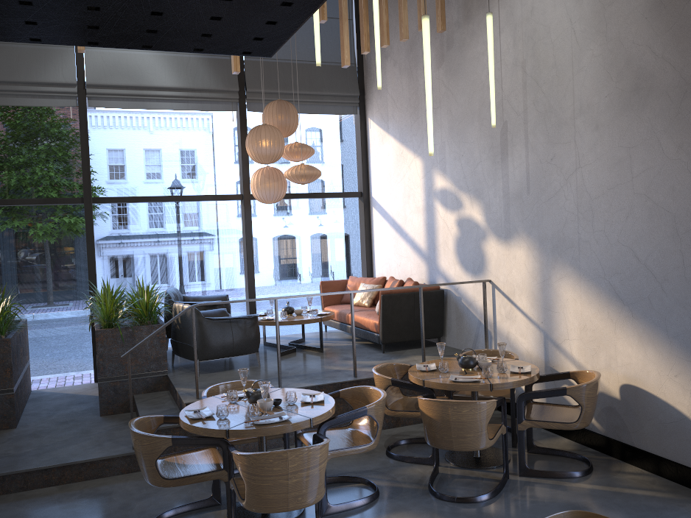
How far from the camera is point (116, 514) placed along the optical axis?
4.78 meters

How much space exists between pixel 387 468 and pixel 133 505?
2.00 m

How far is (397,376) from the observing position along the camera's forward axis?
6.04 m

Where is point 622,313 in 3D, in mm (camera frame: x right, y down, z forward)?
(2232, 437, 5239)

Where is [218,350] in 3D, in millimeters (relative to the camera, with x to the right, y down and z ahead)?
(-1333, 963, 6893)

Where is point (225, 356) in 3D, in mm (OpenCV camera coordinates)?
(-1274, 1033, 6950)

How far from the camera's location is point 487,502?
15.3ft

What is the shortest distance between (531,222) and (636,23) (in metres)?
2.01

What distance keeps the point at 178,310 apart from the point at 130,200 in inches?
90.1

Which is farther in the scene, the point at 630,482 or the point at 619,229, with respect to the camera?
the point at 619,229

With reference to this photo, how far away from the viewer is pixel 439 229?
312 inches

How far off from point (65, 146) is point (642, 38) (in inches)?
805

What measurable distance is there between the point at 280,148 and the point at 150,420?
4022mm

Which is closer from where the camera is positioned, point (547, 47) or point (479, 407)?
point (479, 407)

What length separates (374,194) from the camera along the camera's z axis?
966cm

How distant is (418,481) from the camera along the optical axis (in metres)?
5.10

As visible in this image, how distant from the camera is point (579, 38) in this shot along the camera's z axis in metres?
5.50

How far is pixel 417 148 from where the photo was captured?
8.33 metres

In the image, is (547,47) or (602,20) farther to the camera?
(547,47)

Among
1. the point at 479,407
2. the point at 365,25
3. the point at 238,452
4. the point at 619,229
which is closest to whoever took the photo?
the point at 238,452

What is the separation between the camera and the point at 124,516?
4.74m

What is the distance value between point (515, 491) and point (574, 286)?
1.90 meters

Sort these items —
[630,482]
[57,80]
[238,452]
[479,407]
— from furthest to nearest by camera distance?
[57,80], [630,482], [479,407], [238,452]
